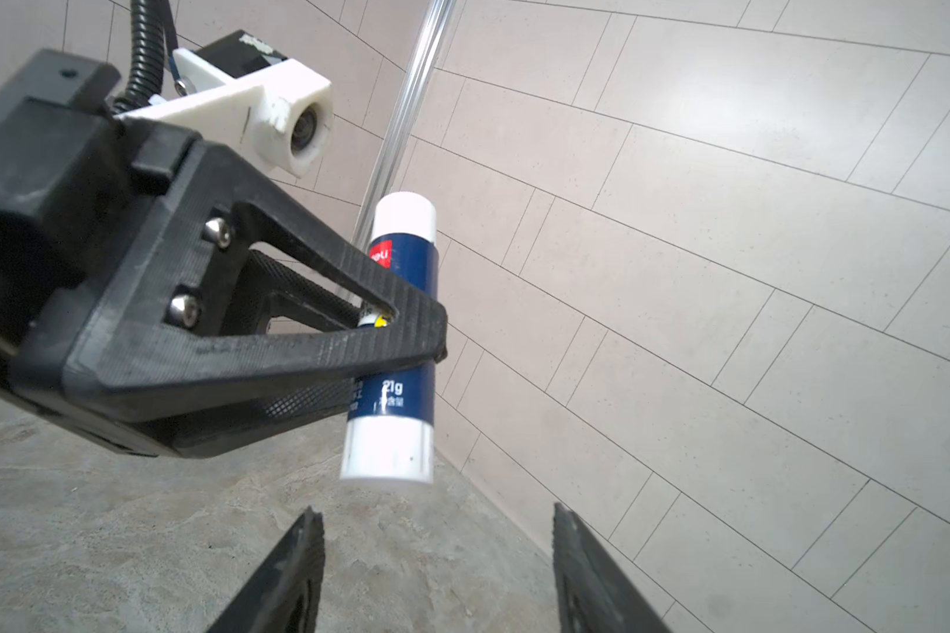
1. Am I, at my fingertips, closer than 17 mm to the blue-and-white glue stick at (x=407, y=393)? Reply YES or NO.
NO
